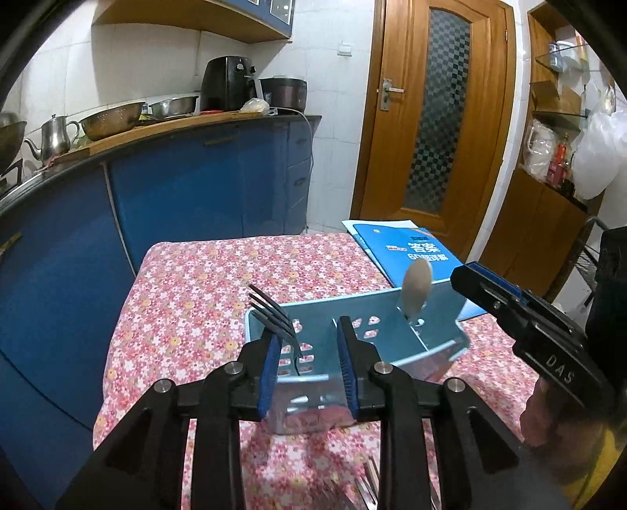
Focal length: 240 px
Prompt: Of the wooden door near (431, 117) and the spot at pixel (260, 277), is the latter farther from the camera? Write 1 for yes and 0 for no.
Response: 0

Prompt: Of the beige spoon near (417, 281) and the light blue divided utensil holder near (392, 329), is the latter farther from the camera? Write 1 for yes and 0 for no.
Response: 1

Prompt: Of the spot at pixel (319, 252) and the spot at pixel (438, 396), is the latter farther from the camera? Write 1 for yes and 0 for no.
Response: 0

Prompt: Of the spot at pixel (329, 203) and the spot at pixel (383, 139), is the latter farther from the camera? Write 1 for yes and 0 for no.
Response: 0

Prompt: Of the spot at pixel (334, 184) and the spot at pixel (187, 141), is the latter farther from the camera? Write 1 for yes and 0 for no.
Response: 0

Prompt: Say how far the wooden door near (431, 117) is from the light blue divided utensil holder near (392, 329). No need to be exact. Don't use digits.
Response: One thousand three hundred one millimetres

